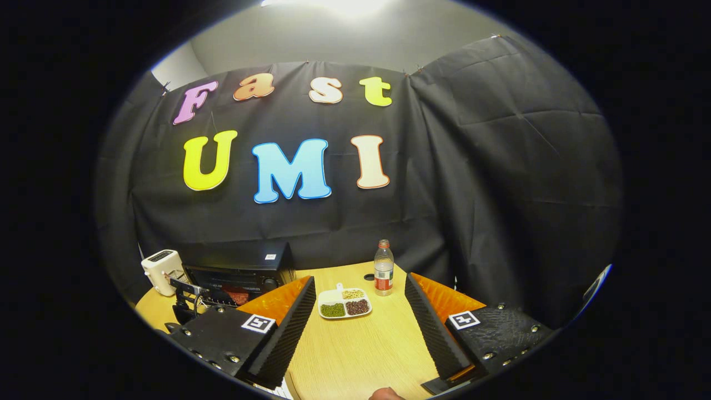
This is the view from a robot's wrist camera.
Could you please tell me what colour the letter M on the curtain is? The letter M is blue.
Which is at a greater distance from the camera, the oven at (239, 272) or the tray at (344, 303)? the tray
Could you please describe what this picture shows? A fisheye view shows two gripper jaws over a wooden table with a bottle and a divided dish of small foods, in front of a dark curtain bearing colourful letters that spell "Fast UMI".
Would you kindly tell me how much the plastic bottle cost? I'm afraid I can't tell the bottle's price from the photo.
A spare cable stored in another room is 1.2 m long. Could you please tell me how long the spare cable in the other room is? The spare cable is 1.2 m long.
